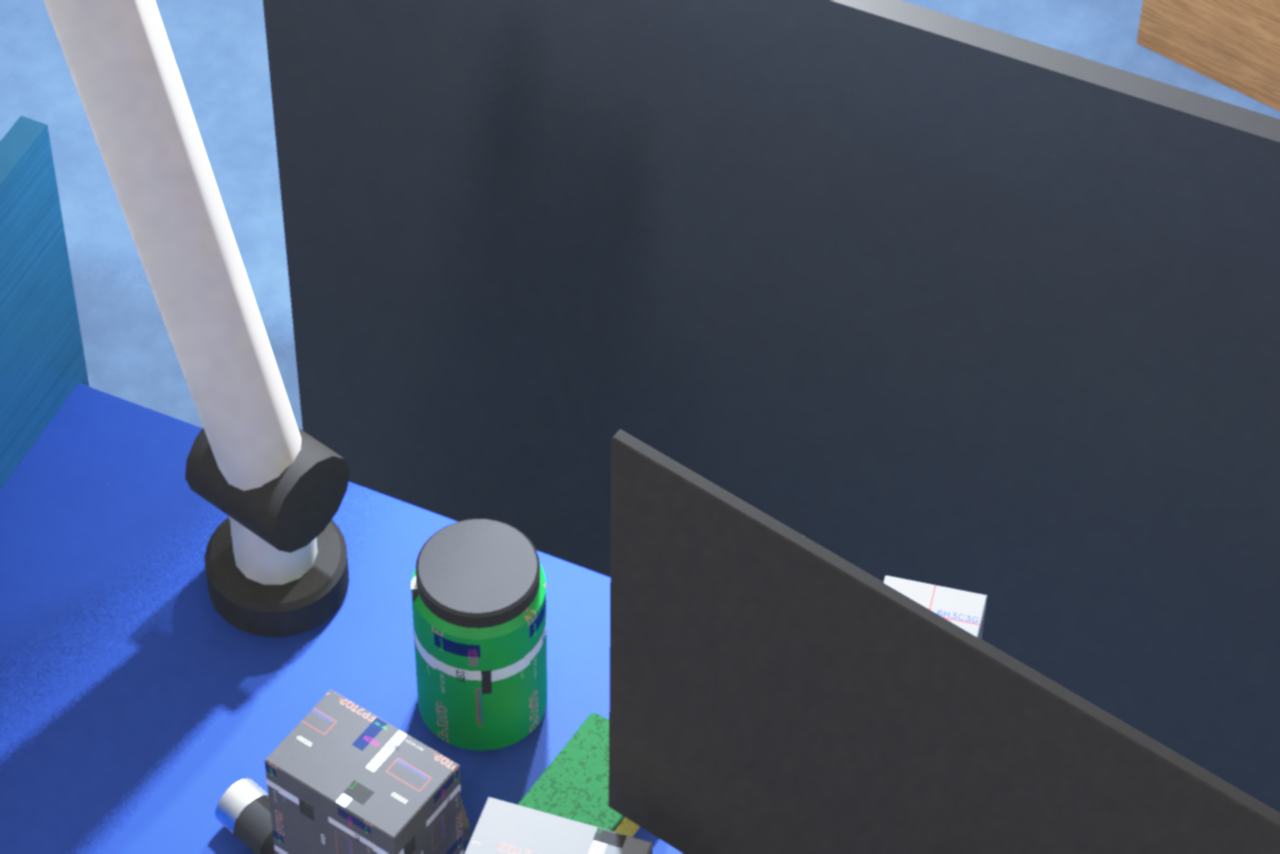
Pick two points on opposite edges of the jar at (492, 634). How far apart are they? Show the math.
Actual size ≈ 8.2 cm
Edges: (414, 636), (546, 633)
Size in pixels = √((546 − 414)² + (636 − 633)²) = 132 px
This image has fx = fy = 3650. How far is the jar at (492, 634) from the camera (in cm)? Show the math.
Depth = focal length × actual size ÷ size in pixels = 3650 × 8.2 ÷ 132 = 226.7 cm
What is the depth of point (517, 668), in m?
2.29
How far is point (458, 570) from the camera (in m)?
2.26
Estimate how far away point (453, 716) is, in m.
2.32
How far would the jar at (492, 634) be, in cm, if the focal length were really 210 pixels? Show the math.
Depth = focal length × actual size ÷ size in pixels = 210 × 8.2 ÷ 132 = 13.0 cm
